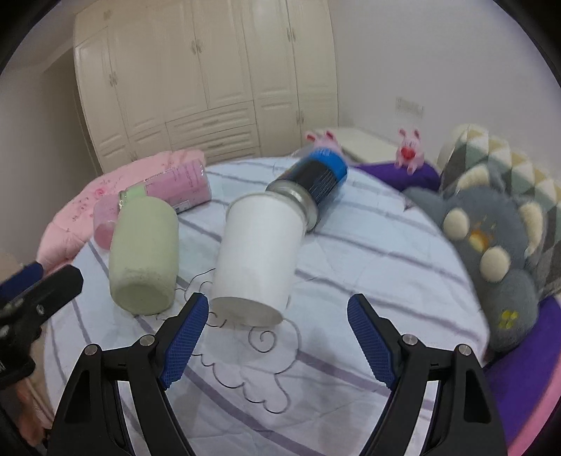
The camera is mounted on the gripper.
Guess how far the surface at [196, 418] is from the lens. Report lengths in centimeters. 10.3
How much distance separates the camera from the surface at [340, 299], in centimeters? 16.8
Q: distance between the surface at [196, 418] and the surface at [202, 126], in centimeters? 195.8
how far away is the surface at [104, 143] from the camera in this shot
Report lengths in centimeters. 139.7
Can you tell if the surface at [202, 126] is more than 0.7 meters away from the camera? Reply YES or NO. YES
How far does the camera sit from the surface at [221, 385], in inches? 4.9
